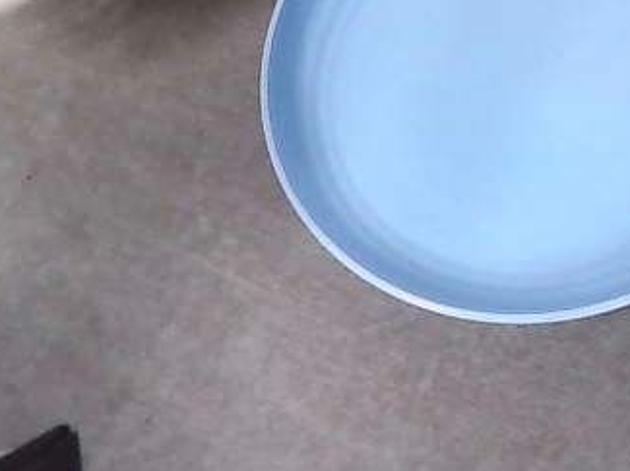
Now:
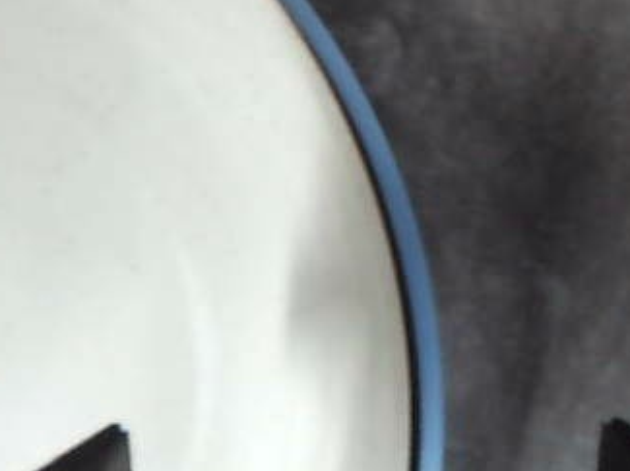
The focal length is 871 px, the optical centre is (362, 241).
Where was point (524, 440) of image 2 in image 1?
out of view
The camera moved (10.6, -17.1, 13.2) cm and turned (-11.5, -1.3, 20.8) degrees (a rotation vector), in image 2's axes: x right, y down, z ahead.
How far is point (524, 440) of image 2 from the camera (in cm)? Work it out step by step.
Same point in image 1: out of view, so can't triangulate
Depth by eye ≈ 14.8 cm
